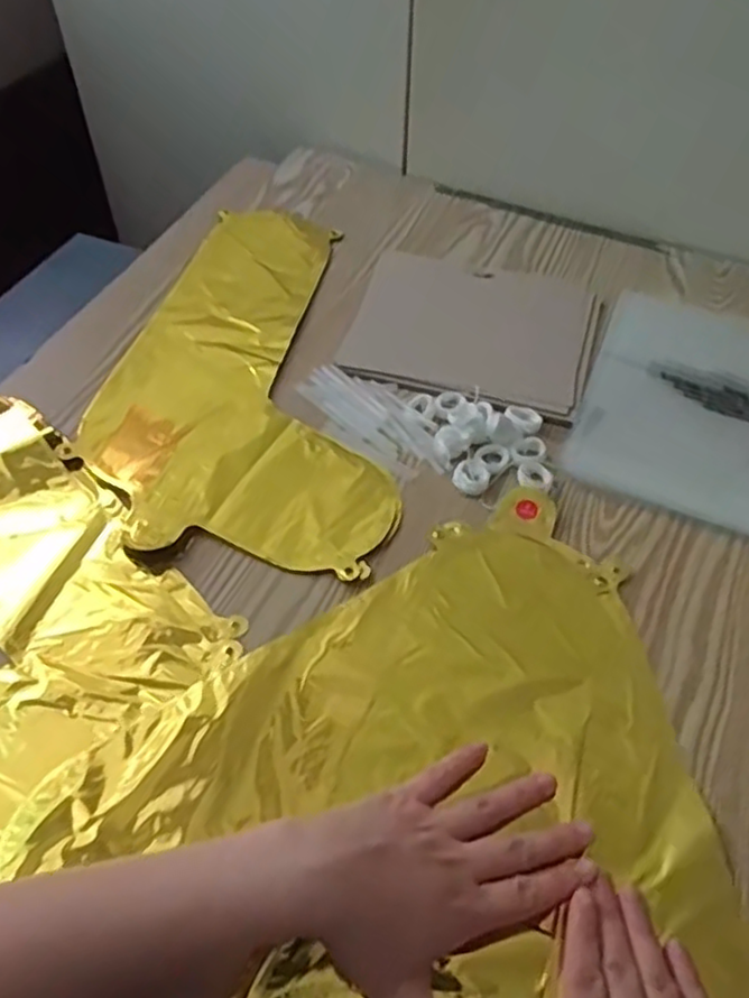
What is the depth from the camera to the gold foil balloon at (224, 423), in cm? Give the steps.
Opposite edges: (263, 210), (266, 563)
True size across the line of sight ≈ 28.8 cm
Apparent size = √((266 − 263)² + (563 − 210)²) = 353 px
Focal length ≈ 750 px
Distance from the camera = focal length × true size ÷ apparent size = 750 × 28.8 ÷ 353 = 61.2 cm
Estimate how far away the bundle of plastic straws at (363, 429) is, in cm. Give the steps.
Opposite edges: (309, 375), (444, 474)
True size across the line of sight ≈ 12.7 cm
Apparent size = √((444 − 309)² + (474 − 375)²) = 167 px
Distance from the camera = focal length × true size ÷ apparent size = 750 × 12.7 ÷ 167 = 57.0 cm
